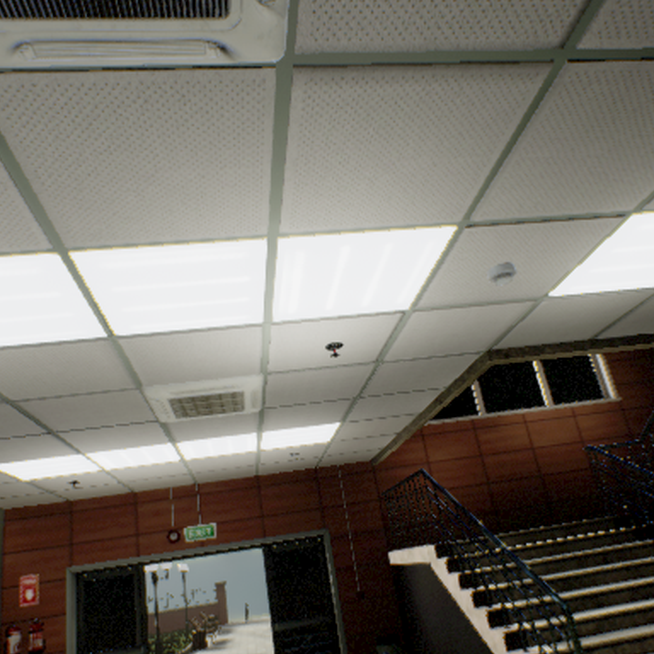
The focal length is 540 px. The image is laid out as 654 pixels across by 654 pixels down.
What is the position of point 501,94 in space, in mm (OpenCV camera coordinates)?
(655, -865, 2162)

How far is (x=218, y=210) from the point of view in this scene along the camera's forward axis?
98.2 inches

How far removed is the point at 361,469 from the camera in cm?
931

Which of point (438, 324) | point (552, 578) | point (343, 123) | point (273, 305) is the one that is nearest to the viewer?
point (343, 123)

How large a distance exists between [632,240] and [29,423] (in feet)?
16.0

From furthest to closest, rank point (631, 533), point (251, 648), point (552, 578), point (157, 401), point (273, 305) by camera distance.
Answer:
point (251, 648), point (631, 533), point (552, 578), point (157, 401), point (273, 305)

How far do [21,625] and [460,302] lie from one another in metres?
8.09

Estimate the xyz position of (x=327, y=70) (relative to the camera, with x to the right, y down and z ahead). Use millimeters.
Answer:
(0, -855, 1927)

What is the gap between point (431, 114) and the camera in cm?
220

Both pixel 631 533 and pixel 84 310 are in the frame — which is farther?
pixel 631 533

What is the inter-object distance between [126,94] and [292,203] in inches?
34.1

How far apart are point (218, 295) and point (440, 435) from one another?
7.42 m

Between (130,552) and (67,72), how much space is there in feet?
26.7

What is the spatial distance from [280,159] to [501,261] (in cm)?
169

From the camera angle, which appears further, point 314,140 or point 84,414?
point 84,414

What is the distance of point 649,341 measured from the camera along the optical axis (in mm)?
5197

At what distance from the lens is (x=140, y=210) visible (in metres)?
2.40

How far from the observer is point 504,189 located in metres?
2.72

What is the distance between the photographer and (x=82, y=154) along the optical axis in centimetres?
206

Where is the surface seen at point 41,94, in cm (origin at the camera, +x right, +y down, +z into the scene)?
(-92, -74, 181)

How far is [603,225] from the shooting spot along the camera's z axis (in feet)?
10.5

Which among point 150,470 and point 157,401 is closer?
point 157,401

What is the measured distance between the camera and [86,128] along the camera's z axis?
6.44 feet
